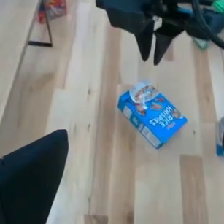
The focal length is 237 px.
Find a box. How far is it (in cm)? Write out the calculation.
Pixel: (152, 115)
Endpoints: (128, 90), (173, 135)
Span in pixels = √((173 - 128)² + (135 - 90)²) = 64 px
Physical span ≈ 12.2 cm
Depth = focal length · physical span / span in pixels = 237 · 12.2 / 64 = 45.2 cm
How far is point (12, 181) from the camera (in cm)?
6.4
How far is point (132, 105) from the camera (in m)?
0.456
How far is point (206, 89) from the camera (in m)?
0.556
